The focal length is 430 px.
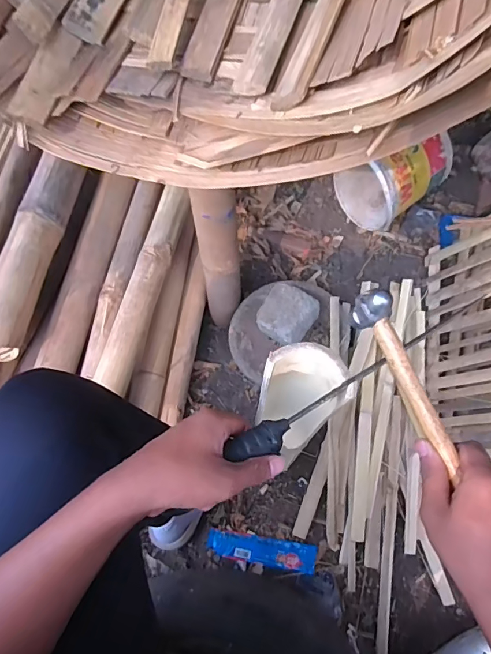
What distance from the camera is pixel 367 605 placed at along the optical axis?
28.81 inches

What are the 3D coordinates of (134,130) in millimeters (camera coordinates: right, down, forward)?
(-88, -152, 386)

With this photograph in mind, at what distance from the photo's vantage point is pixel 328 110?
0.974 ft

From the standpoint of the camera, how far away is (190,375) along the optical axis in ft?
3.087

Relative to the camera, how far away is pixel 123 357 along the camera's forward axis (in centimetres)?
79.4

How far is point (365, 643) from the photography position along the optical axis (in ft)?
2.309

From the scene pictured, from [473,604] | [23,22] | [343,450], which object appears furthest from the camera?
[343,450]

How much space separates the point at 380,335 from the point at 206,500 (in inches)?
8.03

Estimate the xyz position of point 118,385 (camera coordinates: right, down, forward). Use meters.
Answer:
(-0.227, 0.110, 0.776)

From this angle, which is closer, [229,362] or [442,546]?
[442,546]

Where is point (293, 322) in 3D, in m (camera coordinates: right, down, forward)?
(0.097, -0.003, 0.883)

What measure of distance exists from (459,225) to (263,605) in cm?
92.0

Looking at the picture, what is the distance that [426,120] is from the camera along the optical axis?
0.285 m

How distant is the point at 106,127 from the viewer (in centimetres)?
38.9

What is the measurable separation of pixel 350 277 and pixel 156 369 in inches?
19.39

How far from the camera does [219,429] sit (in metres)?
0.358

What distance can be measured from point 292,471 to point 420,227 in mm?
641

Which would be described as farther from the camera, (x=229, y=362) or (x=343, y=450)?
(x=229, y=362)

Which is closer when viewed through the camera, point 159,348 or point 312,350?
point 312,350

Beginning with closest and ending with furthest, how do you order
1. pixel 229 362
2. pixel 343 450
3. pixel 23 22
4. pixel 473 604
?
pixel 473 604 < pixel 23 22 < pixel 343 450 < pixel 229 362

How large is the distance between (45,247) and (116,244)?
5.83 inches

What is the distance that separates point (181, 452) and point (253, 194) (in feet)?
3.075

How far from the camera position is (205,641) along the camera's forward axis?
566 millimetres
